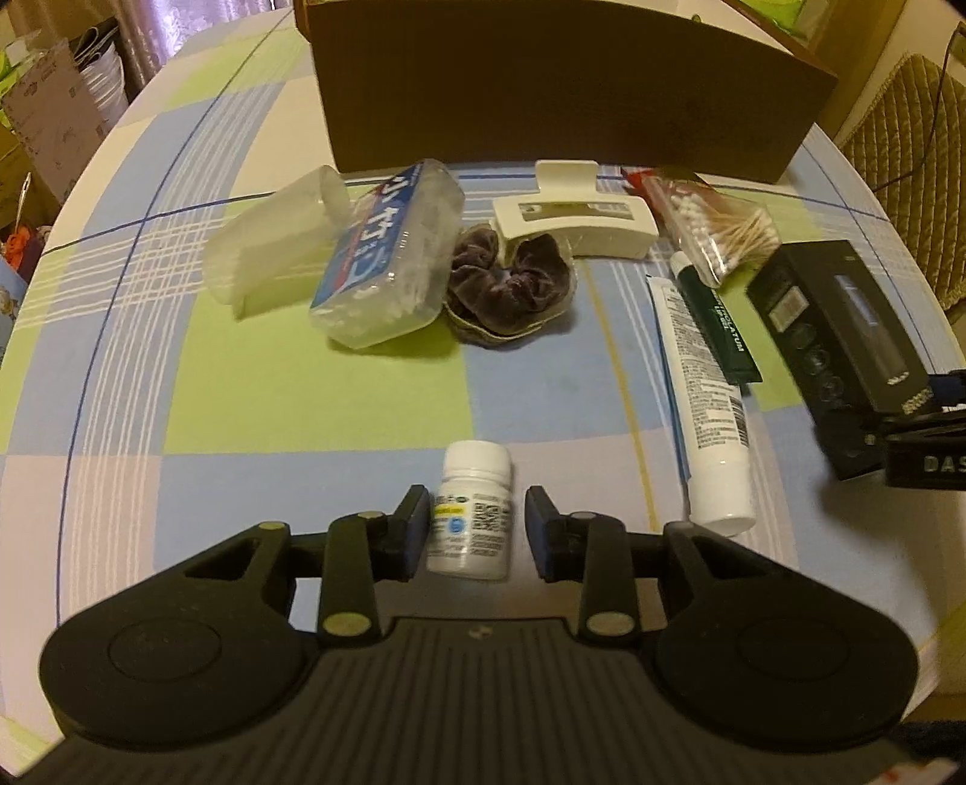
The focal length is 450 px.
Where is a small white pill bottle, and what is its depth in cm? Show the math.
Position in the image: (474, 483)
Edge pixels: (434, 505), (513, 514)
Span in pixels = √((513 - 434)² + (514 - 505)²) = 80 px
Real span ≈ 2.8 cm
Distance = focal length × real span / span in pixels = 450 × 2.8 / 80 = 15.8 cm
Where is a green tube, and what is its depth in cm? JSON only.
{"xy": [718, 320], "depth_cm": 20.1}
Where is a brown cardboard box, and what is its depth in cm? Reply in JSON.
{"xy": [543, 78], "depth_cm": 21.6}
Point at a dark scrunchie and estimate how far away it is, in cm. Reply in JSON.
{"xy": [513, 284], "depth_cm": 19.3}
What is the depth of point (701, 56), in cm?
19.3
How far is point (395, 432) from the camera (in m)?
0.192
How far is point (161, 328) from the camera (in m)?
0.207
